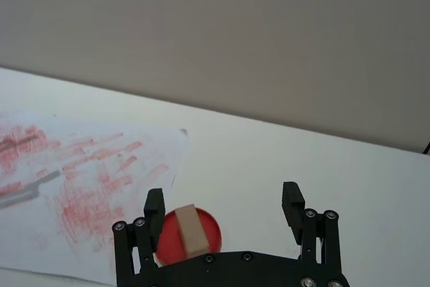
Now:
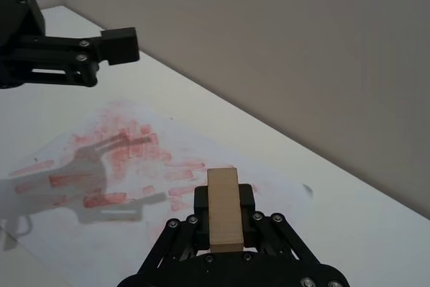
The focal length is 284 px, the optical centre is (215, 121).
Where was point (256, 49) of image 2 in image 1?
[109, 33]
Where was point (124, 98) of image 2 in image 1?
[3, 111]
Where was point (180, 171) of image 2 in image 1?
[70, 151]
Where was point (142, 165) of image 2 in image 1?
[32, 157]
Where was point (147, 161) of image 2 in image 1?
[37, 152]
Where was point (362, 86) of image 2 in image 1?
[192, 37]
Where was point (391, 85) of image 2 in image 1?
[208, 29]
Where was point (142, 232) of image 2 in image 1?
[41, 204]
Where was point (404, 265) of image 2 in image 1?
[261, 157]
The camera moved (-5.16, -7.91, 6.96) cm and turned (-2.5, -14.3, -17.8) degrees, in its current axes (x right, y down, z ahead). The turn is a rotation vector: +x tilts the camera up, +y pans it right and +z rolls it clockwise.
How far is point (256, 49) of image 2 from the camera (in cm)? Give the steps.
Same point in image 1: (109, 33)
Lens distortion: small
With the camera's turn undone = (109, 33) rotated by (2.5, 14.3, 17.8) degrees = (214, 7)
Disparity in x = 214 - 256 = -42 px
Pixels from centre = 214 - 215 = -1 px
Depth = (focal length * move right - pixels from centre * move ahead) / disparity = (284 * (-5.16) - (-1) * 6.96) / (-42) = (-1465.44 - (-6.96)) / (-42) = -1458.48 / (-42) = 34.7 cm
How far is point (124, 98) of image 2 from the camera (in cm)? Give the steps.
Same point in image 1: (3, 111)
Lens distortion: small
With the camera's turn undone = (3, 111) rotated by (2.5, 14.3, 17.8) degrees = (109, 54)
Disparity in y = 54 - 98 = -44 px
Pixels from centre = 54 - 121 = -67 px
Depth = (focal length * move down - pixels from centre * move ahead) / disparity = (284 * (-7.91) - (-67) * 6.96) / (-44) = (-2246.44 - (-466.32)) / (-44) = -1780.12 / (-44) = 40.5 cm
